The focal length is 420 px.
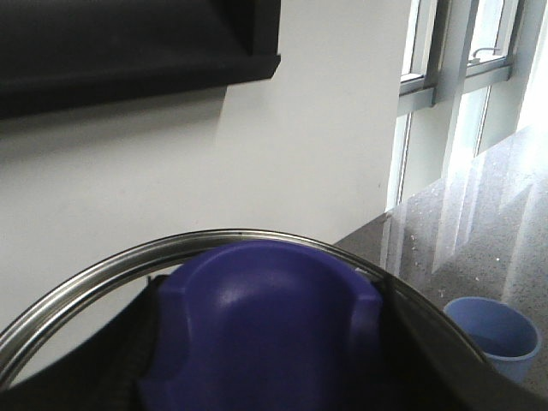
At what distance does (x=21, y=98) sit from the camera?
0.256 metres

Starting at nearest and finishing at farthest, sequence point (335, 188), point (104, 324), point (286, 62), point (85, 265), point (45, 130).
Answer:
point (104, 324) → point (45, 130) → point (85, 265) → point (286, 62) → point (335, 188)

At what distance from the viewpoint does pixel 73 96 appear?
0.277 m

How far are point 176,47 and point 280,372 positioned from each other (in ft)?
0.959

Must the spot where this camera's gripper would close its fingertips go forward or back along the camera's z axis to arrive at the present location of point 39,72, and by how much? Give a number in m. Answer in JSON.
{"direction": "forward", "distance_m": 0.146}

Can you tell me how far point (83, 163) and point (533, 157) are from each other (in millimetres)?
1078

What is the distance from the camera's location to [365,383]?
0.095 meters

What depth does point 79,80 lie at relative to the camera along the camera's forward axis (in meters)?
0.275

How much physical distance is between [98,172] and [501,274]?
57.4 cm

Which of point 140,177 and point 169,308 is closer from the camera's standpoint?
point 169,308

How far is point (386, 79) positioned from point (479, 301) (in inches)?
14.95

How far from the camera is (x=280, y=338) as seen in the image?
104 mm

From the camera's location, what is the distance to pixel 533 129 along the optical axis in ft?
4.236

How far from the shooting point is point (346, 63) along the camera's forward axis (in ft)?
1.914

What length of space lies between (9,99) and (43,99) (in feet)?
0.061

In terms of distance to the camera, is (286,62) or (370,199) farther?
(370,199)

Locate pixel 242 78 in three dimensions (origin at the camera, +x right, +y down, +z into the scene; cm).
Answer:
(-2.8, -9.8, 37.7)

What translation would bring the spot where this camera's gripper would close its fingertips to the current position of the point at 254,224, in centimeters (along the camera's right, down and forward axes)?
(-2.5, 1.4, 42.8)

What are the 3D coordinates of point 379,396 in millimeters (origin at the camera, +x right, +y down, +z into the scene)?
(23, 45, 92)

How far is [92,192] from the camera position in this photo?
37.2 cm

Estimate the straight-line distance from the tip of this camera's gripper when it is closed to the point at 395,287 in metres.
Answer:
0.036

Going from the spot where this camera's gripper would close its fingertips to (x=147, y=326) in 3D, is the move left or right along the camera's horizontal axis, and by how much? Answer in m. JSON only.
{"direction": "left", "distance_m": 0.028}

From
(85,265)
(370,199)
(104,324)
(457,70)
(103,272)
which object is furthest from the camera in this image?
(457,70)

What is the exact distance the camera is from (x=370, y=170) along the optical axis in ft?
2.365

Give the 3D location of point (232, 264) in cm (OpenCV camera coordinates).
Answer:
(-1.1, 2.0, 11.3)

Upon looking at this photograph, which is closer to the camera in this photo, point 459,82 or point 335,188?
point 335,188
